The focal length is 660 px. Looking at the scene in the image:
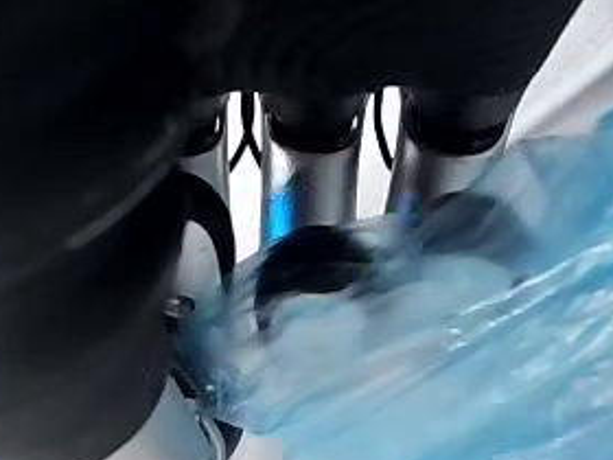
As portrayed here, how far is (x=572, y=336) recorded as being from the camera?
92mm

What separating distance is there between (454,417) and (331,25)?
0.057 meters

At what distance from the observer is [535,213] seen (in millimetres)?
100

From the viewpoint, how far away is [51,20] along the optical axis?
0.161 feet

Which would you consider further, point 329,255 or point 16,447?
point 329,255

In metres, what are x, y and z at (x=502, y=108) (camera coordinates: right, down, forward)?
(0.028, -0.017, 0.100)

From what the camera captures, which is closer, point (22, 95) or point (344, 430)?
point (22, 95)

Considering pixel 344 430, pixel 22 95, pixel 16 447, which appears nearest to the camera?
pixel 22 95

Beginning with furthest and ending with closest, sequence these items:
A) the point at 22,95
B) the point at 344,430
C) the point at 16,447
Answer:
the point at 344,430, the point at 16,447, the point at 22,95

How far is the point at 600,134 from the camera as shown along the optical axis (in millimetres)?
103

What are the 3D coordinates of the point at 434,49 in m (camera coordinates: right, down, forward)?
(0.014, -0.019, 0.076)

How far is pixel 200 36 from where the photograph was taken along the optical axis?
0.063 meters

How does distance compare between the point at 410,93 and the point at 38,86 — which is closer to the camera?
the point at 38,86

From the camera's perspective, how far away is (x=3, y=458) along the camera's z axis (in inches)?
3.08

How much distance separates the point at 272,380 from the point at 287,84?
43mm

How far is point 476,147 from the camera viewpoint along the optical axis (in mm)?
112

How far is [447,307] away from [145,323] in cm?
4.3

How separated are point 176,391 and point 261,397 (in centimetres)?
1.3

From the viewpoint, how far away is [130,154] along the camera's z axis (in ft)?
0.196

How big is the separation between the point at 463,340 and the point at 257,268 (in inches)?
1.37

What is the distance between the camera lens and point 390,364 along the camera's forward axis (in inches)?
3.72

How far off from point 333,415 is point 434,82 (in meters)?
0.048

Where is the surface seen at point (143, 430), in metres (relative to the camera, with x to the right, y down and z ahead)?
(-0.023, 0.028, 0.087)
